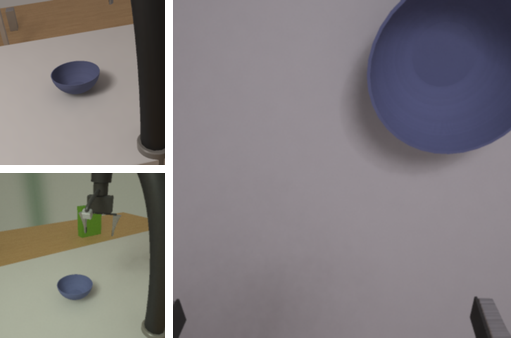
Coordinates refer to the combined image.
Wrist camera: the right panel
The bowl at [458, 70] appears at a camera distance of 16.3 in.
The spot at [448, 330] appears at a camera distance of 25.8 in.
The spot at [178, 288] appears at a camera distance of 23.5 in.
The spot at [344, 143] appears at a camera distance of 18.4 in.
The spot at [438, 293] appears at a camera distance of 23.9 in.
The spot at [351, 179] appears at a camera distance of 19.5 in.
